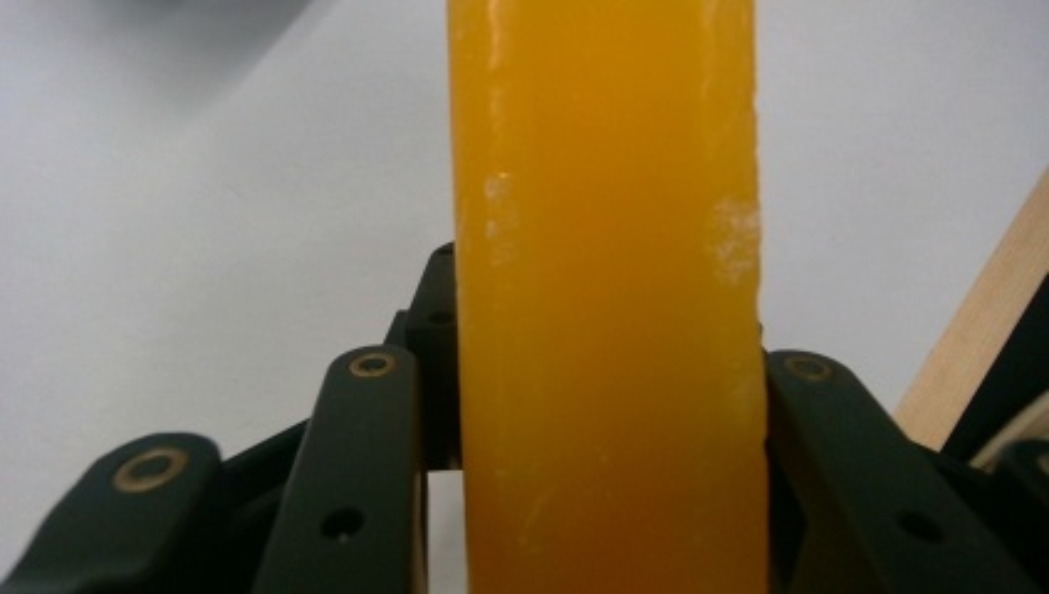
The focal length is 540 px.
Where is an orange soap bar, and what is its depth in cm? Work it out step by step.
Location: (607, 127)
Edges: (459, 300), (756, 292)
Apparent size = √((756 - 459)² + (300 - 292)²) = 297 px
True size ≈ 3.9 cm
Depth = focal length × true size / apparent size = 540 × 3.9 / 297 = 7.1 cm
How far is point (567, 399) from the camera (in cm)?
6.8
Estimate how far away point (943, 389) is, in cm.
18.0
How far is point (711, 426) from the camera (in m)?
0.069
